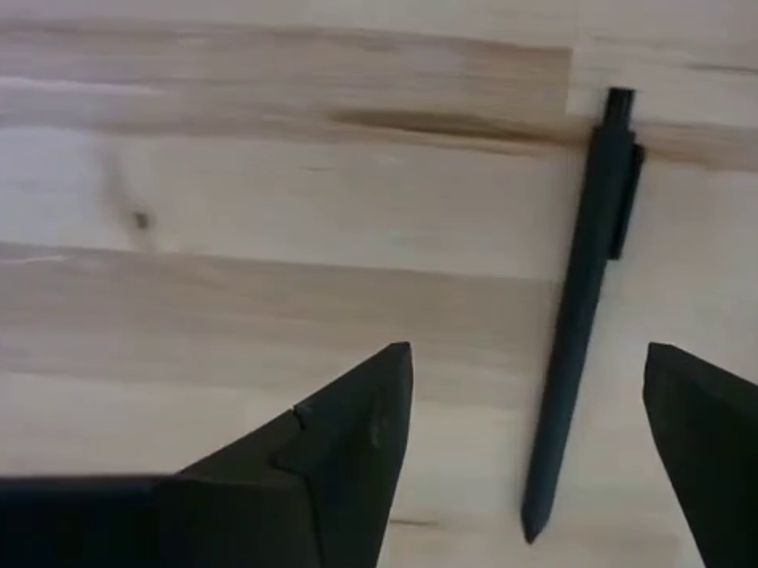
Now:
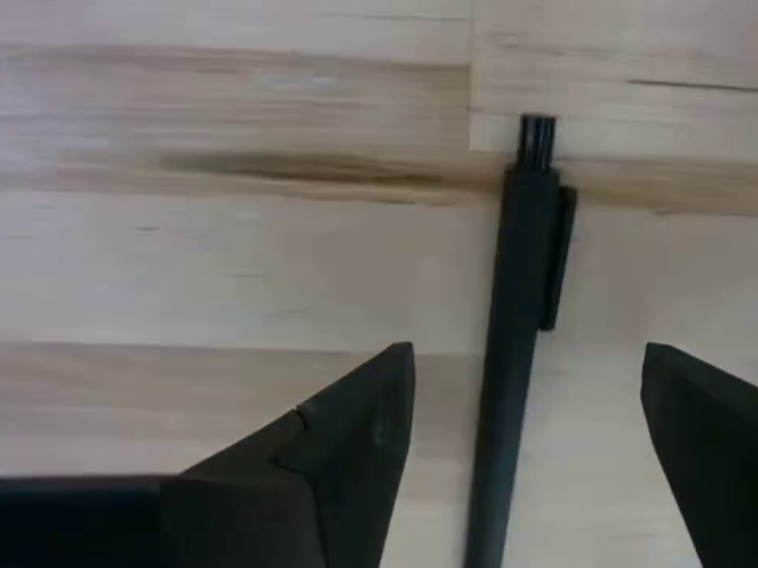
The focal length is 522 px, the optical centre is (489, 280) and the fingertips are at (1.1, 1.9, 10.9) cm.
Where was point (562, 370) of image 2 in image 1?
[625, 296]
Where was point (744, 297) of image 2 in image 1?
out of view
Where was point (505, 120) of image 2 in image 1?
[592, 92]
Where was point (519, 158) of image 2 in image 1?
[605, 121]
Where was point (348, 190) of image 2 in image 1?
[468, 143]
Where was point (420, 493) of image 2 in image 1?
[497, 402]
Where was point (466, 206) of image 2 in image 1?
[558, 158]
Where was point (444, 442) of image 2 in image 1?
[526, 355]
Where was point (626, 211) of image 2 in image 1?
[682, 166]
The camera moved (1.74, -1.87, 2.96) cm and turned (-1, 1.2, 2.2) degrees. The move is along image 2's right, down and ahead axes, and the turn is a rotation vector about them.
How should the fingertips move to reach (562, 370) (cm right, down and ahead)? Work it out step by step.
Match in image 1: (625, 296)
Lens distortion: small
Corrected for the turn = (625, 296) rotated by (1, -1.2, -2.2) degrees = (614, 282)
Parallax in y = 282 - 370 = -88 px
Pixels from centre = 282 - 280 = 2 px
Depth = (focal length * move down - pixels from centre * move ahead) / parallax = (522 * (-1.87) - 2 * 2.96) / (-88) = (-976.14 - 5.92) / (-88) = -982.06 / (-88) = 11.2 cm
Right of the camera = (x - centre x) * depth / focal length = (562 - 489) * 11.2 / 522 = 1.6 cm
Down from the camera = (y - centre y) * depth / focal length = (370 - 280) * 11.2 / 522 = 1.9 cm
Offset = (right, down, depth) - fingertips = (1.6, 1.9, 11.2) - (1.1, 1.9, 10.9) = (0.5, 0.0, 0.3) cm
Would the fingertips close on that exact spot? yes
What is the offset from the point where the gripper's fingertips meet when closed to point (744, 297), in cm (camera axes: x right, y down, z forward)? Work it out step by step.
Match in image 1: out of view, so can't triangulate
Depth by eye ~ 10.6 cm
Right of the camera = (x - centre x) * depth / focal length = (744 - 489) * 10.6 / 522 = 5.2 cm
Down from the camera = (y - centre y) * depth / focal length = (297 - 280) * 10.6 / 522 = 0.3 cm
Offset = (right, down, depth) - fingertips = (5.2, 0.3, 10.6) - (1.1, 1.9, 10.9) = (4.1, -1.6, -0.3) cm
Would the fingertips close on that exact spot? maybe
